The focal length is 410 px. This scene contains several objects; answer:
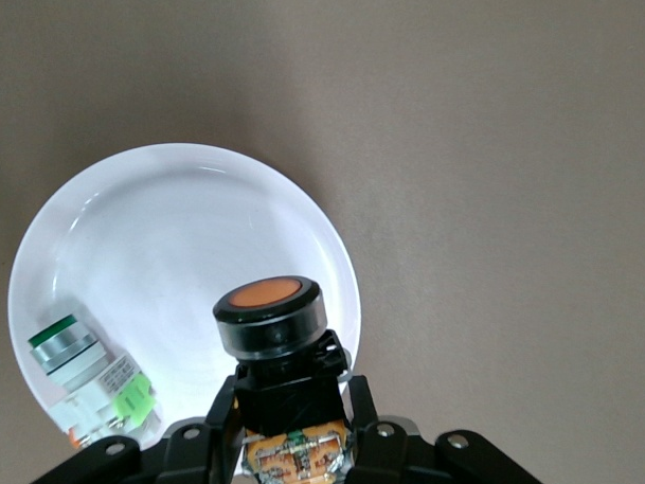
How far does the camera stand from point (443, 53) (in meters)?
0.220

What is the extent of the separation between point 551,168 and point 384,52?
0.114 meters

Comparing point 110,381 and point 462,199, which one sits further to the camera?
point 462,199

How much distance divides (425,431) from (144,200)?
21.2cm

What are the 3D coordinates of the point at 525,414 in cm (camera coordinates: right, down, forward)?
(12.6, 10.7, 25.0)

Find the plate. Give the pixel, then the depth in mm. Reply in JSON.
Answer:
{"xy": [182, 247], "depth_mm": 224}

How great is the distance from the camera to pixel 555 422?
0.825 ft

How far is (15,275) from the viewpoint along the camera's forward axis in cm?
20.8

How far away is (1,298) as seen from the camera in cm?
22.6

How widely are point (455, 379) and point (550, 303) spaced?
7.2 centimetres

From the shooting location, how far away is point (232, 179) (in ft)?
0.714

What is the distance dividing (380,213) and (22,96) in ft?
0.652

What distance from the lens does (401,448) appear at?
0.108m

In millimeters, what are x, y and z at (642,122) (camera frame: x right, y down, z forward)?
(181, -68, 230)

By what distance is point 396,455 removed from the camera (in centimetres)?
10.3

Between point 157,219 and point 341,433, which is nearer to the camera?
point 341,433

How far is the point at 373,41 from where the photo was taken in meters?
0.218

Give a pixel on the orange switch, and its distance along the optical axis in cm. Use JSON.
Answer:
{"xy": [269, 309], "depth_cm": 11.9}

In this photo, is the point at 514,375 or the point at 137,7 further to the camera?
the point at 514,375
